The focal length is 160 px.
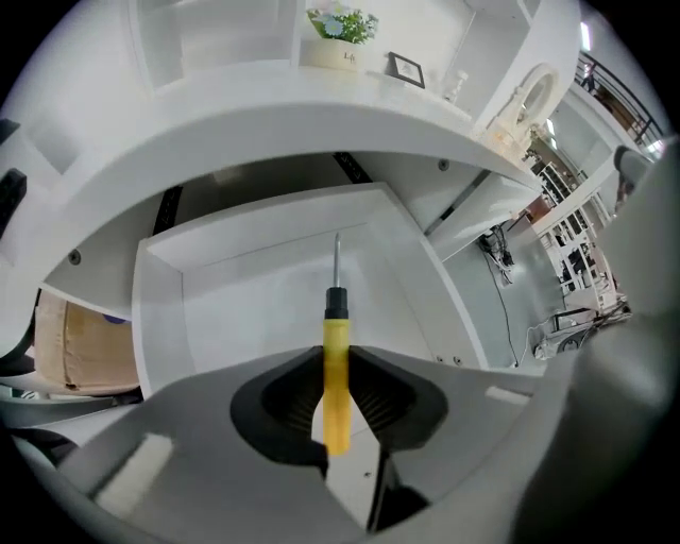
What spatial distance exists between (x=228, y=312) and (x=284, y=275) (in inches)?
3.51

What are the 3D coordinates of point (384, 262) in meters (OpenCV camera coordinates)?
(0.075, -0.010, 0.244)

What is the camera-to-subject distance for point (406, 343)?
0.20m

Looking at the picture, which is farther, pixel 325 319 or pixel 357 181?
pixel 357 181

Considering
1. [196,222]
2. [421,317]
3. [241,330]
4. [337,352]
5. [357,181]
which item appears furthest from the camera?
[357,181]

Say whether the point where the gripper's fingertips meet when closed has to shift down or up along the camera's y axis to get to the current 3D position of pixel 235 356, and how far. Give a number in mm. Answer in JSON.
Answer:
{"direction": "down", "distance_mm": 54}

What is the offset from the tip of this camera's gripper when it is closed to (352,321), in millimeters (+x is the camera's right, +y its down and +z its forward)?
(13, 15, 93)

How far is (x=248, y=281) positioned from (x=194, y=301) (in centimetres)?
8.3

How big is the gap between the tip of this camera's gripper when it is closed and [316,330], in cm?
9.2

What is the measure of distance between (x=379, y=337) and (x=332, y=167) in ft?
1.18

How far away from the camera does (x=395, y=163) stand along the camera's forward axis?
0.655 feet

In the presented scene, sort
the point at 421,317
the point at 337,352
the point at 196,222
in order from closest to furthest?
the point at 337,352 < the point at 196,222 < the point at 421,317

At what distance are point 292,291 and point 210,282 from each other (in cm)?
12.0

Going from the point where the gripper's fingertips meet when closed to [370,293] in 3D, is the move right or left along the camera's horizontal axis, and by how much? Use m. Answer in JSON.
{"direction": "right", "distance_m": 0.040}

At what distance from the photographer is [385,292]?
225 millimetres

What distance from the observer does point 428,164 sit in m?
0.16

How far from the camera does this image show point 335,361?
4.01 inches

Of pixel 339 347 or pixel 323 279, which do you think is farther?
pixel 323 279

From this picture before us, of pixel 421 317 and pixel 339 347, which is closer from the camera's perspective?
pixel 339 347

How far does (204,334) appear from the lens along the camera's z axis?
16.5 centimetres

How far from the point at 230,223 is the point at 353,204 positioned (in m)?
0.16

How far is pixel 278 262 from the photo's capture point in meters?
0.22

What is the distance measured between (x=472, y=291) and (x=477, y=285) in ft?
0.17

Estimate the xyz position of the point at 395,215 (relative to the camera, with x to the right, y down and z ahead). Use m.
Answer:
(0.080, -0.073, 0.201)

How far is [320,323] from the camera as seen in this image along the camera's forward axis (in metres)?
0.20

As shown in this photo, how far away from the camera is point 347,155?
300 millimetres

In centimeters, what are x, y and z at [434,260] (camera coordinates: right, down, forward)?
(11.4, -1.0, 17.0)
